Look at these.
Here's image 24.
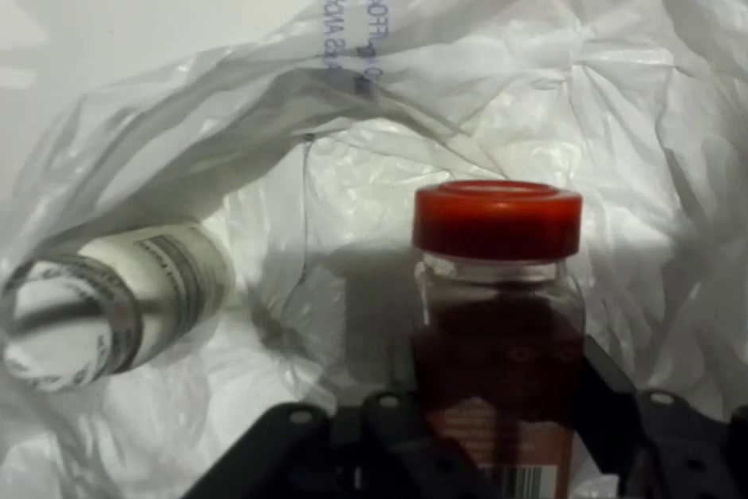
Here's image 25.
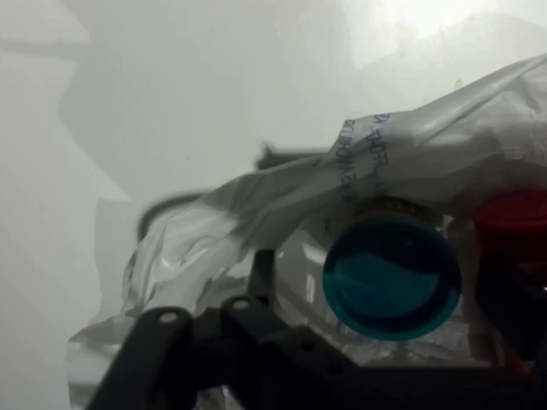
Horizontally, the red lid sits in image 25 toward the right.
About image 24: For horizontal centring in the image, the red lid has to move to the left.
